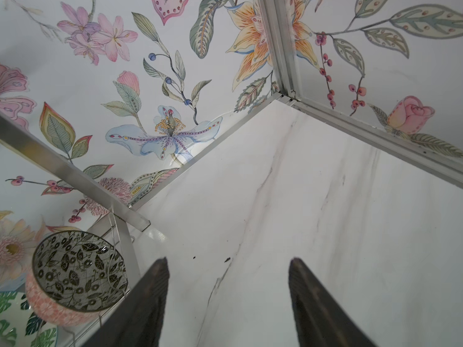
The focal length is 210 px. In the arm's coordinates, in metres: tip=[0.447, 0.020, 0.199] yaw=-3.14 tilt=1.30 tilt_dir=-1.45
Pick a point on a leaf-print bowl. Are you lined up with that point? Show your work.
Leaf-print bowl: pixel (1, 311)
Going straight down, the gripper lands at: (295, 331)
Gap right in the picture ≈ -0.370 m
Gap up in the picture ≈ 0.031 m
Picture right, in the arm's axes = (cos(yaw), sin(yaw)) = (cos(-3.14), sin(-3.14)) = (-1.000, -0.002)
Picture up, in the arm's axes = (-sin(yaw), cos(yaw)) = (0.002, -1.000)
Move = gap right · picture right + gap up · picture up = -0.370 · (-1.000, -0.002) + 0.031 · (0.002, -1.000) = (0.370, -0.030) m
New position = tip + move = (0.447, 0.020) + (0.370, -0.030) = (0.817, -0.010) m
Length of the move = √(0.370² + (-0.030)²) = 0.371 m
Lined up (within 0.02 m)? 0.371 ≥ 0.02, so no
